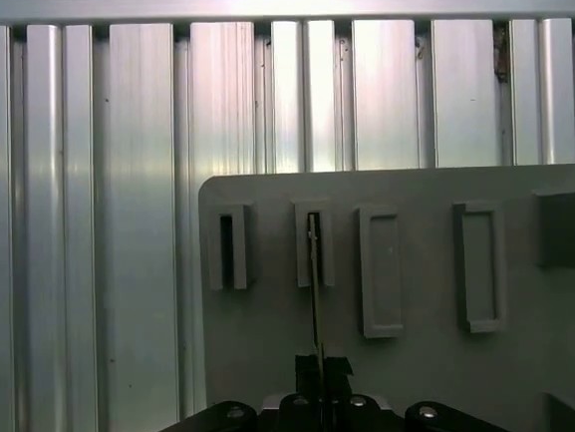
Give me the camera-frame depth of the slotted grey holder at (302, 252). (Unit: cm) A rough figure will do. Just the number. 17
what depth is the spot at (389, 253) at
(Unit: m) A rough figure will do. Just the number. 0.18
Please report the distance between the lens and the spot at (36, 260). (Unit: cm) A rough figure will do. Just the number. 19
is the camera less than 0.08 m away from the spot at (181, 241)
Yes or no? No.
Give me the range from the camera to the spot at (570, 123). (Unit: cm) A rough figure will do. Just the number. 19
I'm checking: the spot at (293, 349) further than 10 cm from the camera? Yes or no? Yes.
